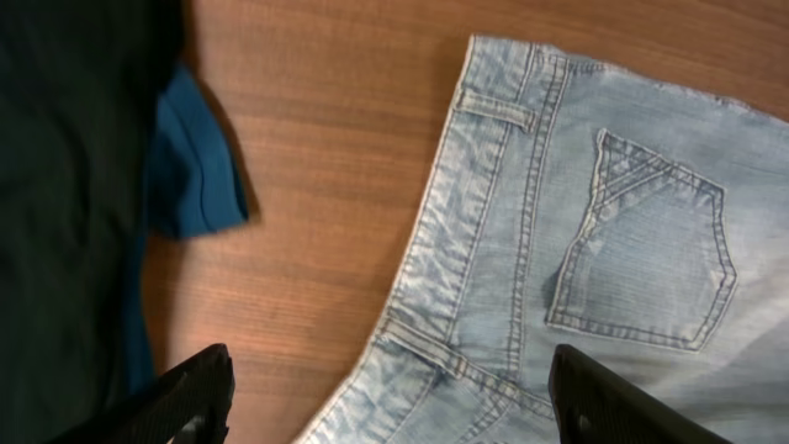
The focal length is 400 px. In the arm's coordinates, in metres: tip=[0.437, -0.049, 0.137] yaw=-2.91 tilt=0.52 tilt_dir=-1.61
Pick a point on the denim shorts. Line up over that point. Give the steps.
Denim shorts: pixel (598, 242)
Where the gripper would land: (356, 288)
Error right in the image: about 0.162 m
Error up in the image: about 0.028 m
Image right, in the arm's axes = (cos(yaw), sin(yaw)) = (cos(-2.91), sin(-2.91)) = (-0.973, -0.230)
Image up, in the arm's axes = (-sin(yaw), cos(yaw)) = (0.230, -0.973)
Move = error right * image right + error up * image up = 0.162 * (-0.973, -0.230) + 0.028 * (0.230, -0.973) = (-0.151, -0.065) m
New position = tip + move = (0.437, -0.049) + (-0.151, -0.065) = (0.286, -0.114) m
Length of the move = sqrt((-0.151)^2 + (-0.065)^2) = 0.164 m
Lined up before the move (within 0.02 m)? 0.164 >= 0.02, so no
